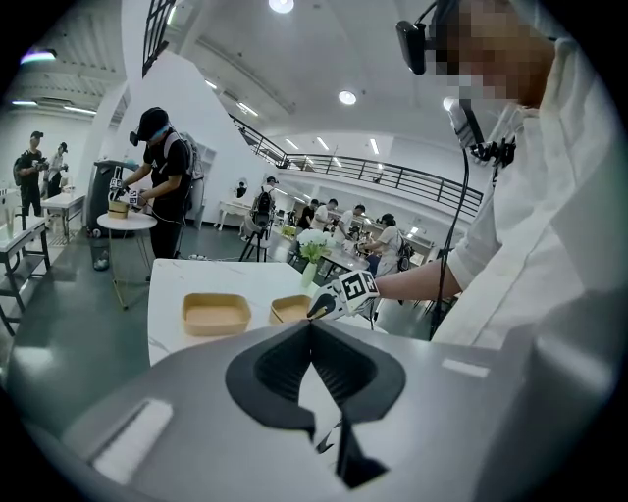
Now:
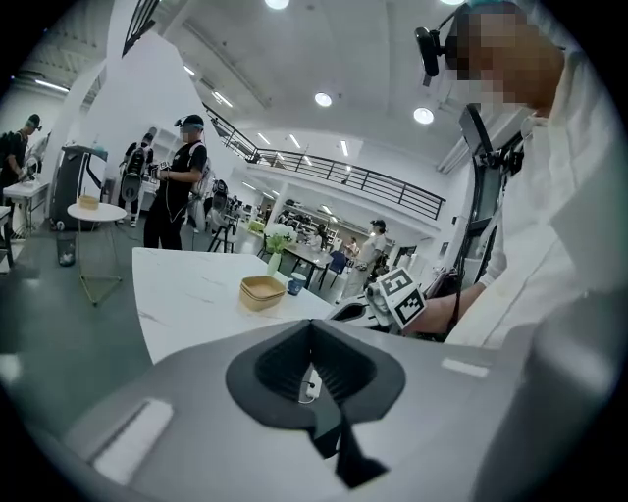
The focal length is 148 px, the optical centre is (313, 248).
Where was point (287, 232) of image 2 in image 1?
[323, 240]
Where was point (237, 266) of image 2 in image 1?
[269, 277]
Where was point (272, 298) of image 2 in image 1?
hidden
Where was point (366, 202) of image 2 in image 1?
[402, 201]
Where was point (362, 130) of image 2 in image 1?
[391, 126]
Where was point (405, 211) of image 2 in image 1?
[444, 209]
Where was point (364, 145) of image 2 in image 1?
[395, 142]
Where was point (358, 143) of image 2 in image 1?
[388, 140]
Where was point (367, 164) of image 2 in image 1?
[400, 160]
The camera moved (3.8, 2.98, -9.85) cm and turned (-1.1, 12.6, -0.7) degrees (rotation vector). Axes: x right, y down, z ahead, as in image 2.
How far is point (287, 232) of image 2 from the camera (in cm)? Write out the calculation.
In image 1: (323, 240)
Lens distortion: small
With the camera's turn undone = (323, 240) rotated by (1.1, -12.6, 0.7) degrees = (290, 237)
Shift in y = 237 - 232 = 5 px, too small to triangulate
Depth ≈ 74.7 cm
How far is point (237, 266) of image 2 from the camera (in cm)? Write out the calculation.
In image 1: (269, 277)
Lens distortion: small
With the camera's turn undone = (269, 277) rotated by (1.1, -12.6, 0.7) degrees = (230, 276)
Shift in y = 276 - 266 = 10 px
Pixels from centre = 276 - 248 = 28 px
Depth = (focal length × move down - pixels from centre × move ahead) / shift = (148 × 2.98 - 28 × (-9.85)) / 10 = (441.04 - (-275.8)) / 10 = 716.84 / 10 = 71.7 cm
